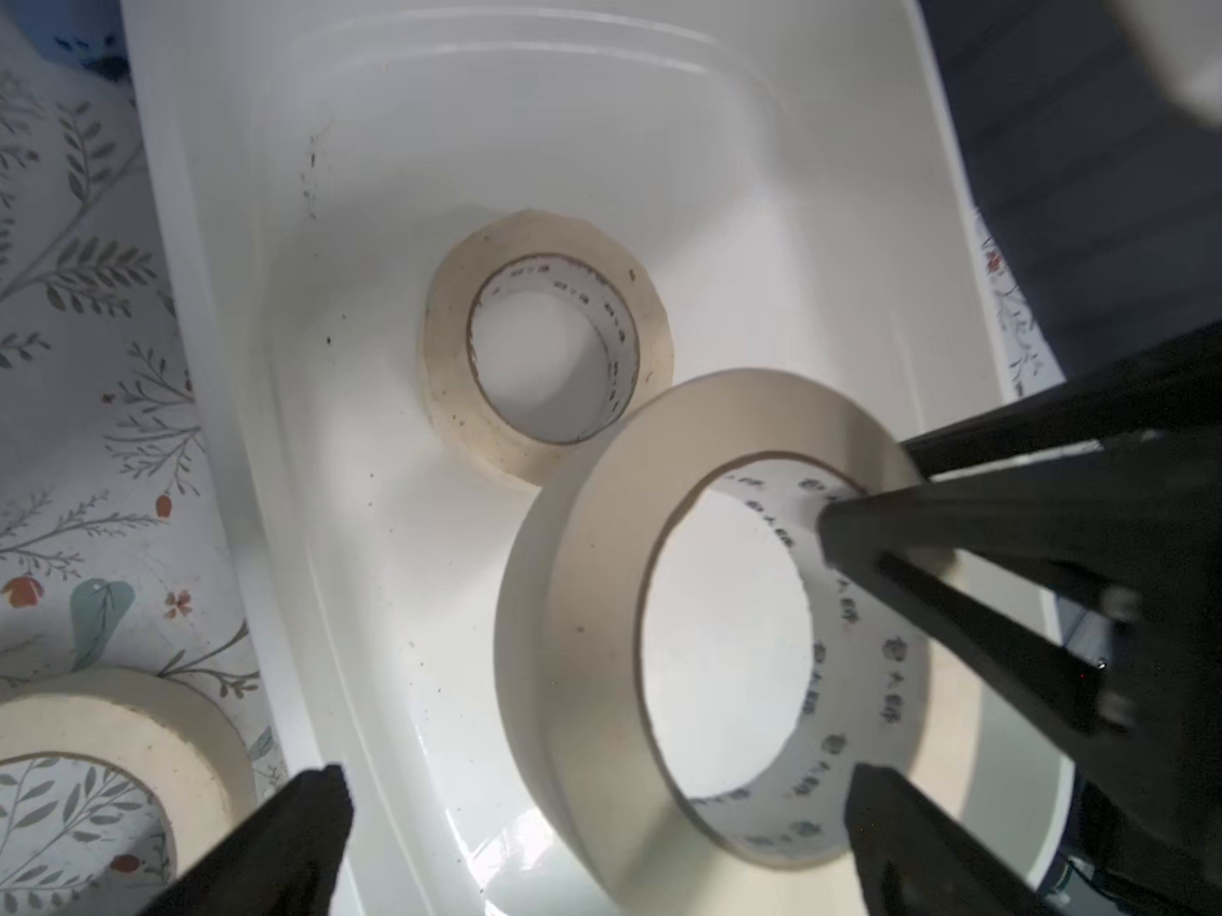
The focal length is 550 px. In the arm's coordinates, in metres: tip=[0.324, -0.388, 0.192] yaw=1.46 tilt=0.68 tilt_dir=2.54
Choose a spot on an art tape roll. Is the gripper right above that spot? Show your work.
Art tape roll: pixel (544, 252)
Going straight down, the gripper lands at: (572, 774)
Error right in the picture: about 0.028 m, ignoring height (the point only appears left of the landing spot because of the viewpoint)
Error up in the picture: about 0.163 m
Picture right, in the arm's axes = (cos(yaw), sin(yaw)) = (cos(1.46), sin(1.46)) = (0.111, 0.994)
Picture up, in the arm's axes = (-sin(yaw), cos(yaw)) = (-0.994, 0.111)
Move = error right * picture right + error up * picture up = 0.028 * (0.111, 0.994) + 0.163 * (-0.994, 0.111) = (-0.159, 0.046) m
Target = tip + move = (0.324, -0.388) + (-0.159, 0.046) = (0.165, -0.342) m
Length of the move = sqrt((-0.159)^2 + 0.046^2) = 0.166 m
Lined up (within 0.02 m)? 0.166 >= 0.02, so no
